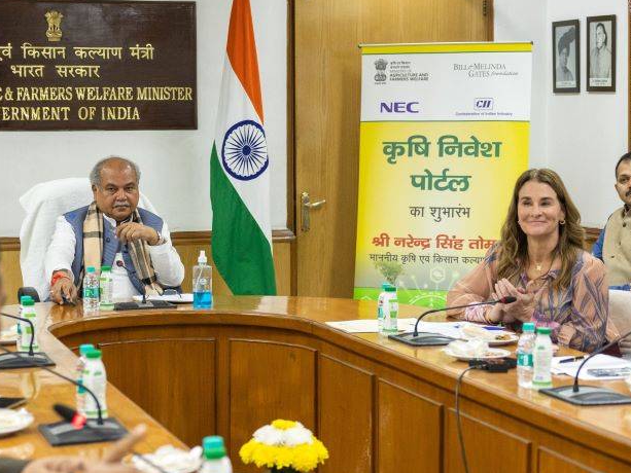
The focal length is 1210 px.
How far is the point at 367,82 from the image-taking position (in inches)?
292

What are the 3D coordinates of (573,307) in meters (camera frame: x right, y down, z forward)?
(0.93, 0.26, 4.33)

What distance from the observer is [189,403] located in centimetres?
525

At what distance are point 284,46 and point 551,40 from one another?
180 cm

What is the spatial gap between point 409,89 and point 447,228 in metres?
0.88

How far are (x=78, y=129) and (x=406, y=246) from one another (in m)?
2.07

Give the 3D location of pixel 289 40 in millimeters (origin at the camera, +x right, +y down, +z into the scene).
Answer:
(-159, -1221, 7562)

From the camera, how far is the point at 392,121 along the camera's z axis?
7.38m

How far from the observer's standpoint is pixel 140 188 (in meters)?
7.40

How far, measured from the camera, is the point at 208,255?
744cm

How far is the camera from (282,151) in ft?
25.0

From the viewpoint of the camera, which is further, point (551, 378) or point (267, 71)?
point (267, 71)

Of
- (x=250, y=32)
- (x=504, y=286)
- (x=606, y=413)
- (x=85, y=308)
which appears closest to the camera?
(x=606, y=413)

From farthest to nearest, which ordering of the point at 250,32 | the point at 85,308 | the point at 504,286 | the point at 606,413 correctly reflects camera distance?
the point at 250,32 > the point at 85,308 > the point at 504,286 > the point at 606,413

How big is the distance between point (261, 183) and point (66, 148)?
1167 millimetres

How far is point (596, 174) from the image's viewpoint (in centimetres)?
753

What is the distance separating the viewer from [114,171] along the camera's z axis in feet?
17.9

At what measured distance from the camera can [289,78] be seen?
7.58 meters

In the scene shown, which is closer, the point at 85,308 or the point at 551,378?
the point at 551,378

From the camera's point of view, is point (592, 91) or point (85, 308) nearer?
point (85, 308)

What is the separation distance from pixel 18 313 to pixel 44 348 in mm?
908

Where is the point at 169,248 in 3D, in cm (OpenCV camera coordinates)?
(-67, 5, 563)

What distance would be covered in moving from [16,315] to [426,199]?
2952 mm
